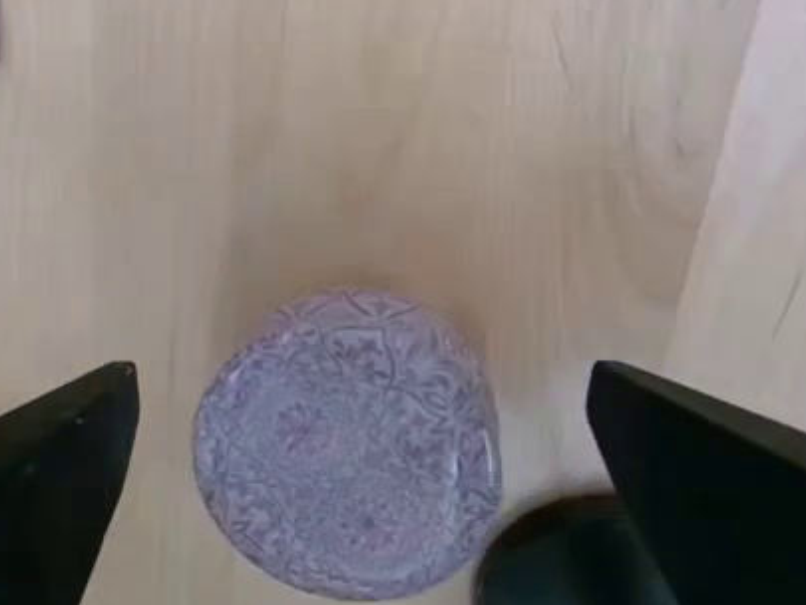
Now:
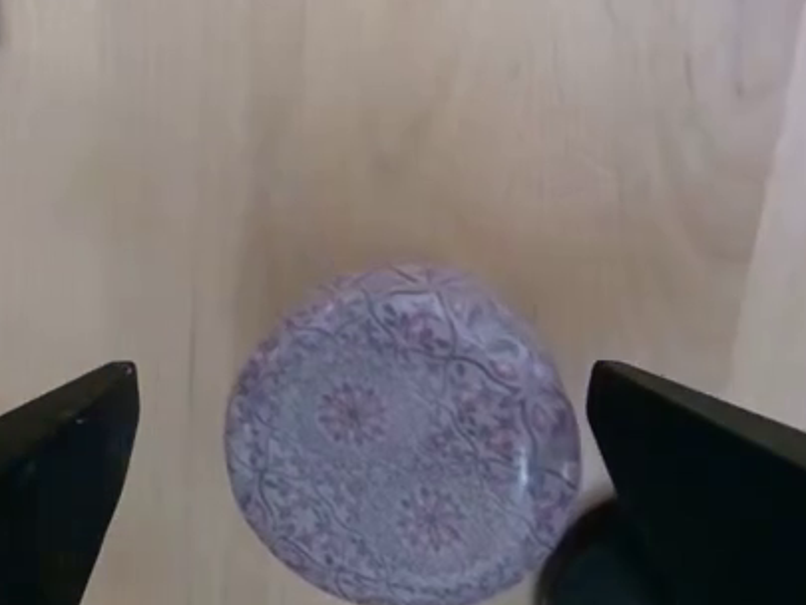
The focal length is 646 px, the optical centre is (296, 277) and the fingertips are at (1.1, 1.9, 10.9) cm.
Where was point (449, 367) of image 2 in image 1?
[387, 395]
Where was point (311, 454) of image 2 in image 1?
[266, 462]
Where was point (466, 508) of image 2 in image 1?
[399, 516]
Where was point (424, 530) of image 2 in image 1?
[363, 532]
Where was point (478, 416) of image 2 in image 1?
[412, 439]
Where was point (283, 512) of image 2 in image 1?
[241, 510]
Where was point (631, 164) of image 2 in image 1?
[578, 209]
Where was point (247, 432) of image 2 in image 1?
[211, 440]
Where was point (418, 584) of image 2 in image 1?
[356, 578]
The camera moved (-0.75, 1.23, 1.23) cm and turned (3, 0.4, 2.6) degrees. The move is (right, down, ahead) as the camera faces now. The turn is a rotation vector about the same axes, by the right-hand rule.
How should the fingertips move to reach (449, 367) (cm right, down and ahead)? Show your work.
In image 1: (387, 395)
Lens distortion: small
Without the rotation = (387, 395) rotated by (-3, -0.4, -2.6) degrees = (389, 426)
Shift in x = 389 - 449 = -60 px
Pixels from centre = 389 - 296 = 93 px
Depth = (focal length × move right - pixels from centre × move ahead) / shift = (646 × (-0.75) - 93 × 1.23) / (-60) = (-484.5 - 114.39) / (-60) = -598.89 / (-60) = 10.0 cm
Right of the camera = (x - centre x) × depth / focal length = (449 - 296) × 10.0 / 646 = 2.4 cm
Down from the camera = (y - centre y) × depth / focal length = (367 - 277) × 10.0 / 646 = 1.4 cm
Offset = (right, down, depth) - fingertips = (2.4, 1.4, 10.0) - (1.1, 1.9, 10.9) = (1.3, -0.5, -0.9) cm
Between the fingers? yes
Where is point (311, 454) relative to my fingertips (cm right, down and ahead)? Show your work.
In image 1: (266, 462)
Lens distortion: small
Without the rotation = (266, 462) rotated by (-3, -0.4, -2.6) degrees = (270, 501)
Shift in y = 501 - 454 = 47 px
Pixels from centre = 501 - 277 = 224 px
Depth = (focal length × move down - pixels from centre × move ahead) / shift = (646 × 1.23 - 224 × 1.23) / 47 = (794.58 - 275.52) / 47 = 519.06 / 47 = 11.0 cm
Right of the camera = (x - centre x) × depth / focal length = (311 - 296) × 11.0 / 646 = 0.3 cm
Down from the camera = (y - centre y) × depth / focal length = (454 - 277) × 11.0 / 646 = 3.0 cm
Offset = (right, down, depth) - fingertips = (0.3, 3.0, 11.0) - (1.1, 1.9, 10.9) = (-0.8, 1.1, 0.1) cm
Between the fingers? maybe
